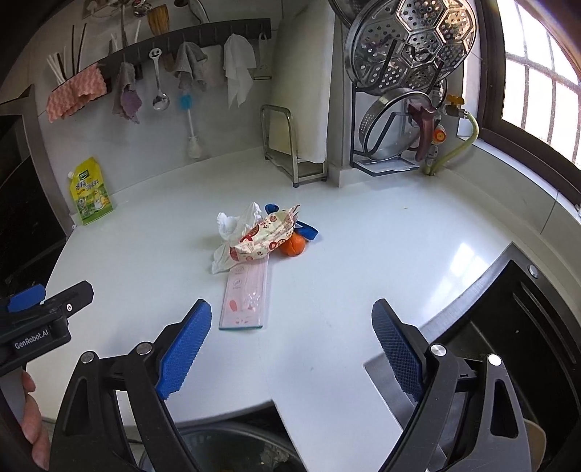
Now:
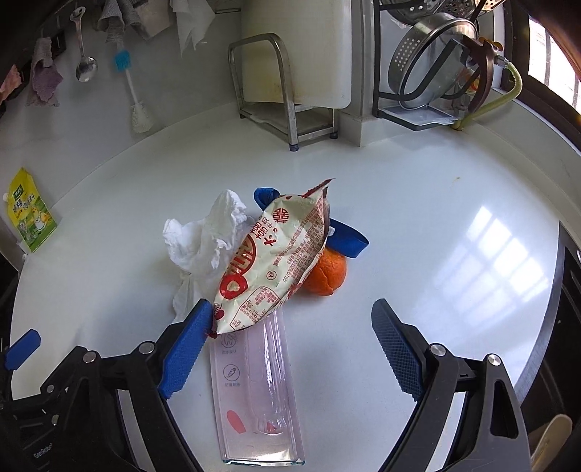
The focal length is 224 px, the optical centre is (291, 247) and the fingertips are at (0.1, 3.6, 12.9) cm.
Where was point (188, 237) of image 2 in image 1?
[229, 223]
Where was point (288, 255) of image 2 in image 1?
[274, 234]
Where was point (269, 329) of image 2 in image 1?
[261, 268]
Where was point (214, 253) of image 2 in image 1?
[243, 230]
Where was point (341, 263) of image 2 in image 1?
[301, 239]
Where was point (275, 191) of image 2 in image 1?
[276, 206]
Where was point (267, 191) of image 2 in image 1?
[272, 206]
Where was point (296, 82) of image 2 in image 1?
[299, 143]
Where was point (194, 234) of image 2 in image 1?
[232, 222]
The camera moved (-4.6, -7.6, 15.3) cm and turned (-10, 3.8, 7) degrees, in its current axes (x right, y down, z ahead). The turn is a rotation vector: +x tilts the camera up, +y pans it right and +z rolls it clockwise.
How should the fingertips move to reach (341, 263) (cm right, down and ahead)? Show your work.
Match in image 1: (301, 239)
Lens distortion: small
Without the rotation = (301, 239) rotated by (10, -3.8, -7) degrees = (283, 199)
Parallax in y = 199 − 263 = -64 px
Pixels from centre = 199 − 247 = -48 px
Depth = (focal length × move down − pixels from centre × move ahead) / parallax = (224 × (-7.6) − (-48) × 15.3) / (-64) = (-1702.4 − (-734.4)) / (-64) = -968 / (-64) = 15.1 cm
Right of the camera = (x − centre x) × depth / focal length = (341 − 291) × 15.1 / 224 = 3.4 cm
Down from the camera = (y − centre y) × depth / focal length = (263 − 247) × 15.1 / 224 = 1.1 cm
Offset = (right, down, depth) − fingertips = (3.4, 1.1, 15.1) − (0.1, 3.6, 12.9) = (3.3, -2.5, 2.2) cm
Is that point where the fingertips would close? no
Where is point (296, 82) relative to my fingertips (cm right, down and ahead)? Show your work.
Match in image 1: (299, 143)
Lens distortion: too large to triangulate
Depth by eye ≈ 20.4 cm
Right of the camera ≈ 0.6 cm
Down from the camera ≈ -18.9 cm
Offset = (right, down, depth) − fingertips = (0.6, -18.9, 20.4) − (0.1, 3.6, 12.9) = (0.5, -22.5, 7.5) cm
Is that point where the fingertips would close? no
